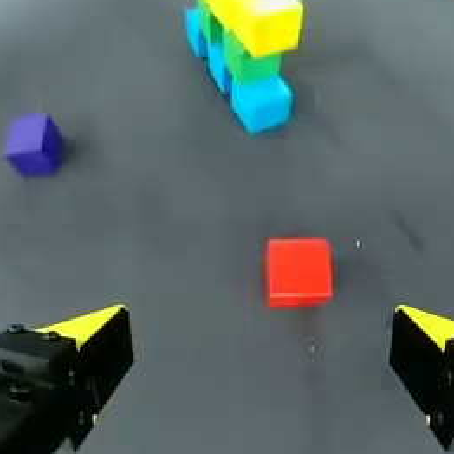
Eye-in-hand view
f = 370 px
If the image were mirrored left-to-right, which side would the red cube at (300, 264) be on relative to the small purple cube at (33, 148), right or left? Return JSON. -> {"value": "left"}
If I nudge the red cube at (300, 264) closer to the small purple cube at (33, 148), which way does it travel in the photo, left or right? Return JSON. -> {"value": "left"}
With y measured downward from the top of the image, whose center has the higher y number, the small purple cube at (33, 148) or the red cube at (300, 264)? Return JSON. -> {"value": "the red cube"}
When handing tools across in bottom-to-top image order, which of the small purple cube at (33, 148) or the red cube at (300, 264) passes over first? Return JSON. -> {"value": "the red cube"}
